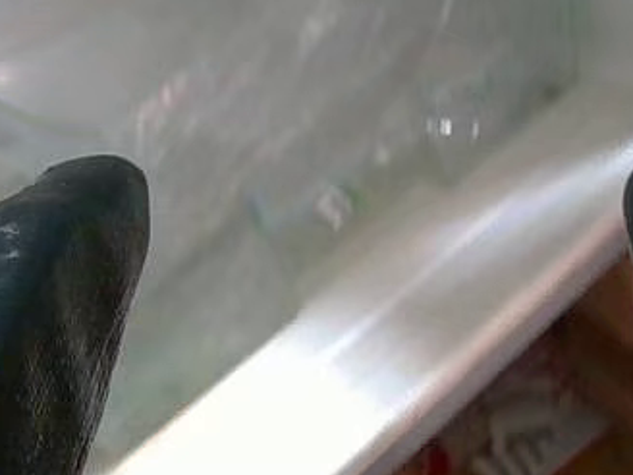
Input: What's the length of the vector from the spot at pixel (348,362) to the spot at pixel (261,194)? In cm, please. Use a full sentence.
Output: The spot at pixel (348,362) and the spot at pixel (261,194) sit about 9.2cm from each other.
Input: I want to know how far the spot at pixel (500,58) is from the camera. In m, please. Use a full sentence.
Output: From the viewpoint of this photo, the spot at pixel (500,58) is 0.440m away.
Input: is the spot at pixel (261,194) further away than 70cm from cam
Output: Nope
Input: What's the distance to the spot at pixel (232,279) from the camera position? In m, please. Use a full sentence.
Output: The spot at pixel (232,279) is at a depth of 0.388m.
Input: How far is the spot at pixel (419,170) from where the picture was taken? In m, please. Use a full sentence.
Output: The distance from the camera to the spot at pixel (419,170) is 0.439m.
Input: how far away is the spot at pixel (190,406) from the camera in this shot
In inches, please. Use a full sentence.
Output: The spot at pixel (190,406) has a depth from the camera of 15.5in.
